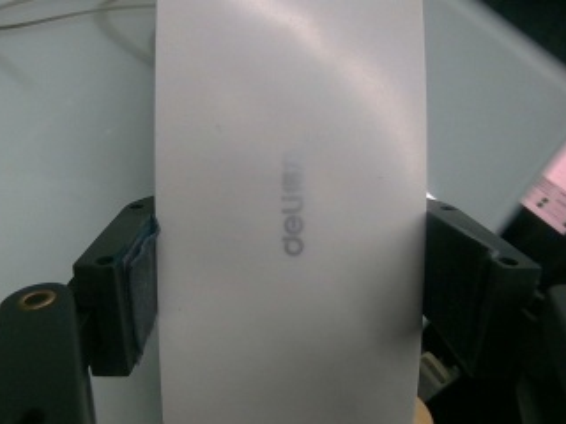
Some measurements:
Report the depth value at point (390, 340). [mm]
About 91 mm
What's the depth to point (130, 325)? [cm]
About 7.1 cm
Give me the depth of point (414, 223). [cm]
About 9.2 cm
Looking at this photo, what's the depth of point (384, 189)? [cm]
About 9.1 cm
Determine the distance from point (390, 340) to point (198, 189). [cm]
About 5.6 cm
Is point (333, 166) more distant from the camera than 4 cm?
Yes
